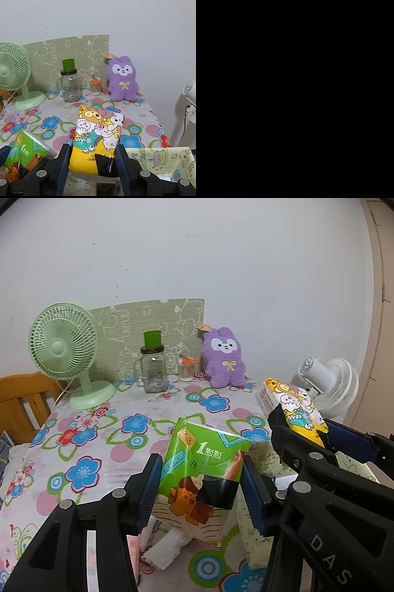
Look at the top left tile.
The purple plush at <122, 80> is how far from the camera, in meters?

It's roughly 0.552 meters from the lens.

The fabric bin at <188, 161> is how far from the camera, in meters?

It's roughly 0.197 meters from the lens.

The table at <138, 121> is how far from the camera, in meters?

It's roughly 0.450 meters from the lens.

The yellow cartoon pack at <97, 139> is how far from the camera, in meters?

It's roughly 0.116 meters from the lens.

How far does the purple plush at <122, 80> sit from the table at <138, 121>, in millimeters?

The distance is about 201 millimeters.

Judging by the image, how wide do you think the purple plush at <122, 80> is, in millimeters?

It measures about 127 millimeters.

